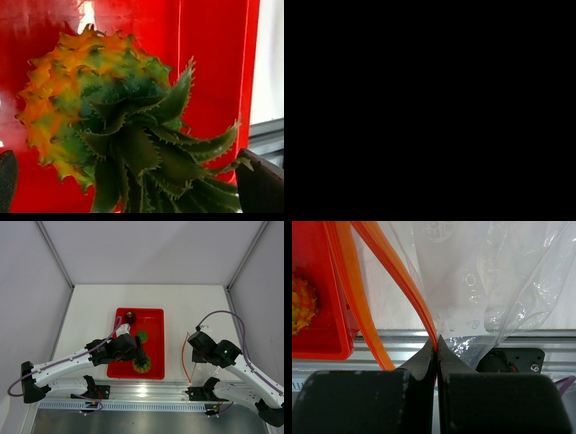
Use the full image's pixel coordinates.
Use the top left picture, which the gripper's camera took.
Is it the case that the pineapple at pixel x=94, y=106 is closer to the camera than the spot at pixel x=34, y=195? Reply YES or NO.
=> YES
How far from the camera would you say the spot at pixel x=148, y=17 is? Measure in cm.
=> About 30.2 cm from the camera.
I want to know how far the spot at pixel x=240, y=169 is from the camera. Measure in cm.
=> Approximately 14.5 cm.
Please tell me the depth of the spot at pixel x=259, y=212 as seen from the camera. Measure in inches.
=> Close to 4.9 in.
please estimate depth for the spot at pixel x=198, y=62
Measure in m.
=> Roughly 0.306 m.
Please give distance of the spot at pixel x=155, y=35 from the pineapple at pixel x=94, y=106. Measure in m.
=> About 0.169 m, straight-line.
